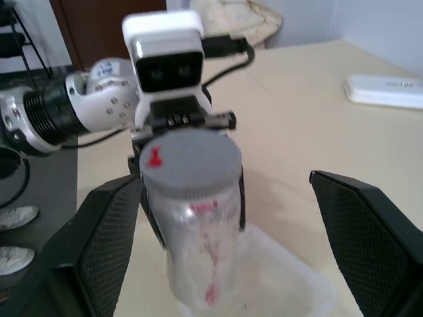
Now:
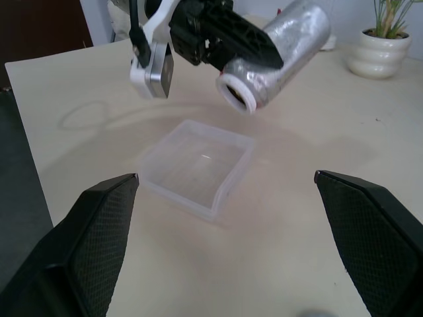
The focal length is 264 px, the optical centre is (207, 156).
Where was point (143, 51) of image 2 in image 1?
moved
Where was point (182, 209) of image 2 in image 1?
out of view
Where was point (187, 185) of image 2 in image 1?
[240, 300]
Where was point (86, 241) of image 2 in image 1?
on the gripper
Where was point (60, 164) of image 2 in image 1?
hidden
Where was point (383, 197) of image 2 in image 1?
on the gripper
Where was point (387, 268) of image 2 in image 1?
on the gripper
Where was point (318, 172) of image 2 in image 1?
on the gripper
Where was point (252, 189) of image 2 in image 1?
out of view
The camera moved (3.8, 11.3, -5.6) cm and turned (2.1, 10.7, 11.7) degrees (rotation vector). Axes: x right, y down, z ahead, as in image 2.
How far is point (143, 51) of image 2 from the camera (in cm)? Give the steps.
In image 1: it moved, so can't triangulate
Depth by eye ≈ 21.6 cm
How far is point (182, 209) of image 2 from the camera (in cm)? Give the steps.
In image 1: out of view, so can't triangulate
Depth by eye ≈ 28.5 cm
